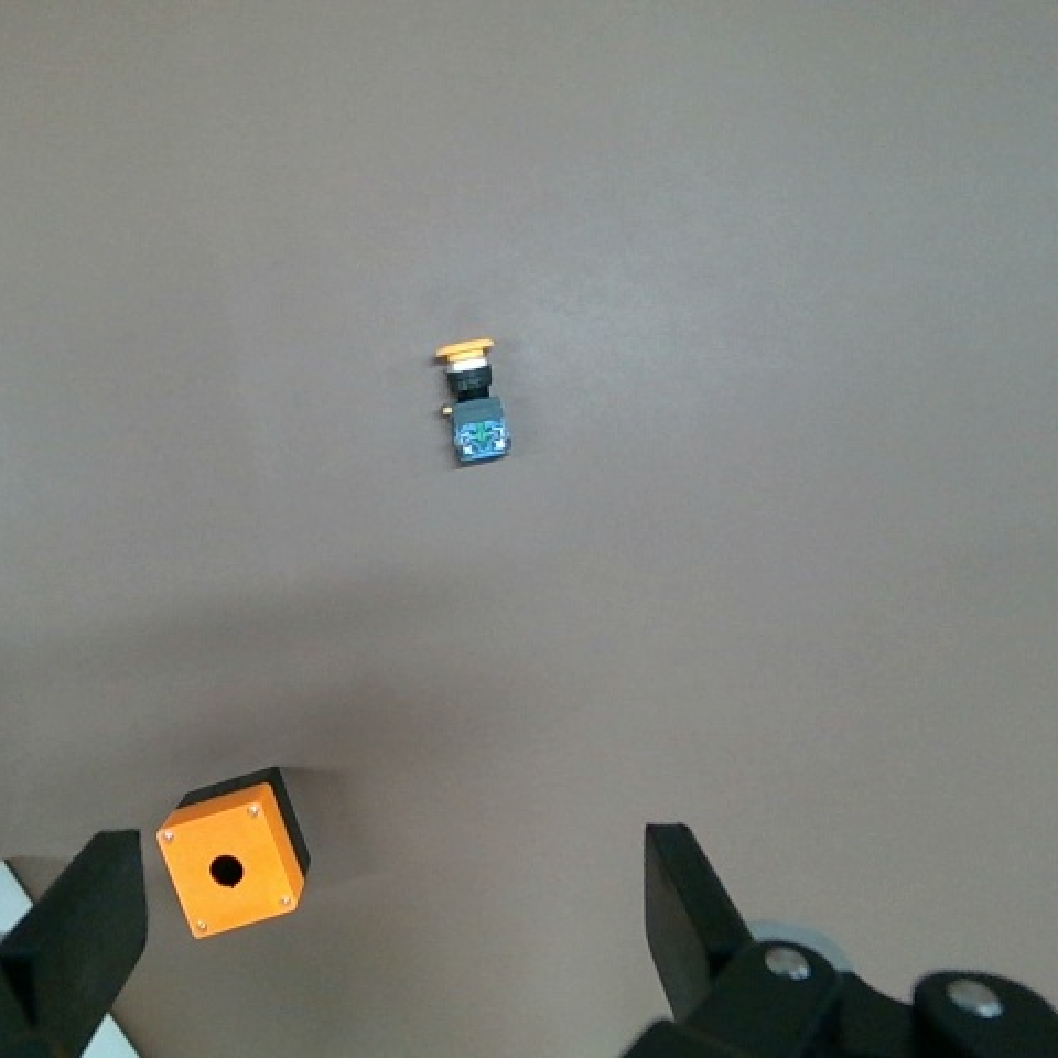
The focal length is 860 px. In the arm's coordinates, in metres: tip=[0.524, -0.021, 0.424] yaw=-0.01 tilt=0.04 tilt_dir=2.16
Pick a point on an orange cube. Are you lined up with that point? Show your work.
Orange cube: at (234, 851)
Spot straight below the gripper: (442, 566)
Error right in the picture ≈ -0.134 m
Error up in the picture ≈ -0.175 m
Picture right, in the arm's axes = (cos(yaw), sin(yaw)) = (cos(-0.01), sin(-0.01)) = (1.000, -0.010)
Picture up, in the arm's axes = (-sin(yaw), cos(yaw)) = (0.010, 1.000)
Move = error right × picture right + error up × picture up = -0.134 × (1.000, -0.010) + (-0.175) × (0.010, 1.000) = (-0.136, -0.174) m
New position = tip + move = (0.524, -0.021) + (-0.136, -0.174) = (0.388, -0.195) m
Length of the move = √((-0.136)² + (-0.174)²) = 0.221 m
Lined up (within 0.02 m)? 0.221 ≥ 0.02, so no
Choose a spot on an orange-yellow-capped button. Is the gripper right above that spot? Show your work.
Orange-yellow-capped button: at (470, 404)
Spot straight below the gripper: (442, 566)
Error right in the picture ≈ 0.020 m
Error up in the picture ≈ 0.110 m
Picture right, in the arm's axes = (cos(yaw), sin(yaw)) = (cos(-0.01), sin(-0.01)) = (1.000, -0.010)
Picture up, in the arm's axes = (-sin(yaw), cos(yaw)) = (0.010, 1.000)
Move = error right × picture right + error up × picture up = 0.020 × (1.000, -0.010) + 0.110 × (0.010, 1.000) = (0.021, 0.110) m
New position = tip + move = (0.524, -0.021) + (0.021, 0.110) = (0.545, 0.089) m
Length of the move = √(0.021² + 0.110²) = 0.112 m
Lined up (within 0.02 m)? 0.112 ≥ 0.02, so no
